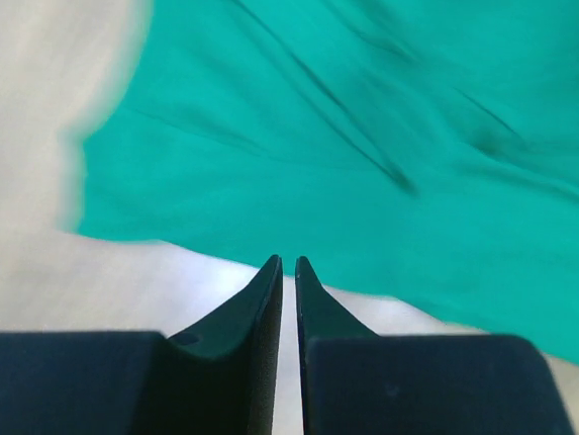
Query: Not the pixel distance, the real one: how far is the spot at [217, 165] from the spot at [8, 313]?
Result: 17.4cm
Query: What's the distance from my viewpoint to the spot at [217, 165]?
Result: 24.9cm
Query: Between the spot at [96, 203] and the spot at [455, 286], what's the distance?
Result: 23.7cm
Query: From this vantage point, how far off is the spot at [194, 177]?
Result: 25.1cm
Query: closer to camera: the spot at [8, 313] or the spot at [186, 430]?
Result: the spot at [186, 430]
Query: camera to the spot at [387, 13] distance pls
Result: 23.0cm
Query: From where this photo was taken, how far away is the spot at [455, 286]?
Result: 25.1cm
Query: What depth does the camera see the spot at [96, 203] at?
Result: 25.6cm
